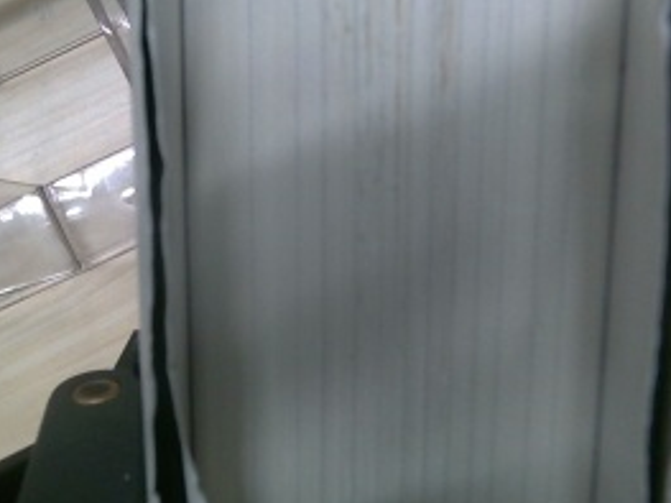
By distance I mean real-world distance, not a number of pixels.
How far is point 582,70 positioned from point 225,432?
2.10 inches

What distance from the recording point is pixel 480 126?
59mm

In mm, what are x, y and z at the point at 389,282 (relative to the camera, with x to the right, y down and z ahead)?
(5, 3, 60)

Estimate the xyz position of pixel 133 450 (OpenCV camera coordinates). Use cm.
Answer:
(-2.4, 2.4, 6.3)

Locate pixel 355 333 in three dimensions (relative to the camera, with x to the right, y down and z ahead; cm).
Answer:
(0.2, 0.9, 6.0)

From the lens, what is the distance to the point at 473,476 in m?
0.063

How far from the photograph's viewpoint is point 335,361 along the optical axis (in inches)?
2.37

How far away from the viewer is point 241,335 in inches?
2.33

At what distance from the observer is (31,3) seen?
249 millimetres

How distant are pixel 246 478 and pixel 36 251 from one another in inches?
9.59

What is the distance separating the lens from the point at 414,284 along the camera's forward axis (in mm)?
60

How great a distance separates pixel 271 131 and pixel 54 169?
0.790 ft

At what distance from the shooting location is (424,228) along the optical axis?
6.0 centimetres

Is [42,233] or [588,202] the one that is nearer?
[588,202]

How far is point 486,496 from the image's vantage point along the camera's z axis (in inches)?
2.48

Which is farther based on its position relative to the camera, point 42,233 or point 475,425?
point 42,233

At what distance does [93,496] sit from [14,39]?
26.4 cm

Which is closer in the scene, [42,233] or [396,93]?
[396,93]

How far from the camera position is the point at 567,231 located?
2.39 inches

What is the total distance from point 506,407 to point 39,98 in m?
0.266
